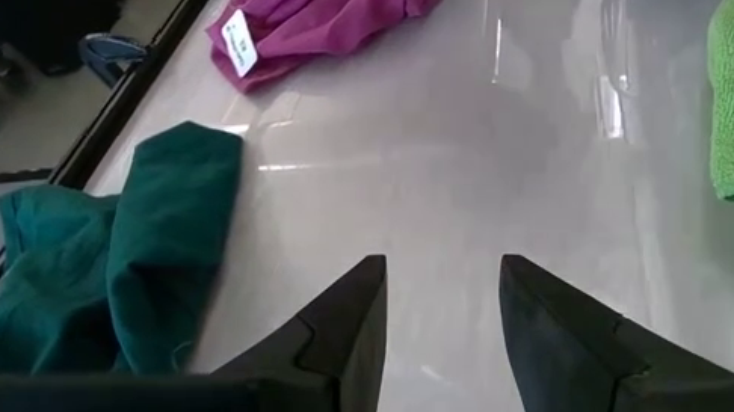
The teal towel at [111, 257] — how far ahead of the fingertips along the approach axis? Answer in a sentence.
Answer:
The forward distance from the fingertips along the gripper's axis to the teal towel at [111, 257] is 13.1 centimeters.
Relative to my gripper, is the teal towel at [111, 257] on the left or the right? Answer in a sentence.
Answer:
Relative to the gripper, the teal towel at [111, 257] is on the left.
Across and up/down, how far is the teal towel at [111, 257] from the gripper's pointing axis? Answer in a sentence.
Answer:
It's 16.5 centimeters to the left and 6.2 centimeters down in the gripper's frame.
